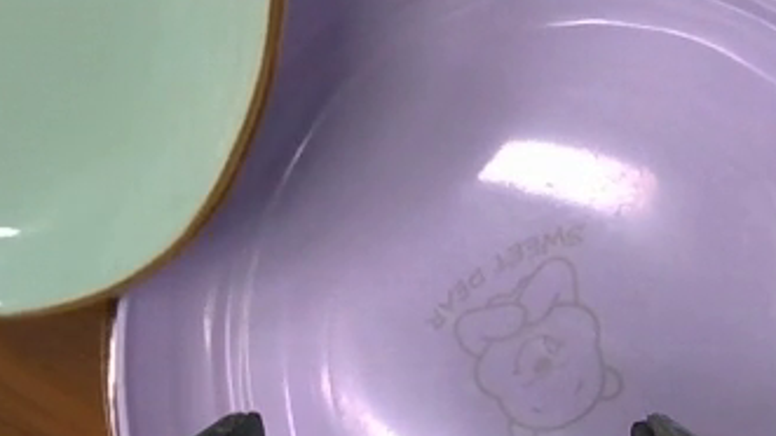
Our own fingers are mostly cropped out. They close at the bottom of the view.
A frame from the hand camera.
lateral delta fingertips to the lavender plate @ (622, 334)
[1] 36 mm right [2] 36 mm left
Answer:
1
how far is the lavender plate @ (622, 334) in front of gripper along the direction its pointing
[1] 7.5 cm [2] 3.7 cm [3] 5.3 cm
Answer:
2
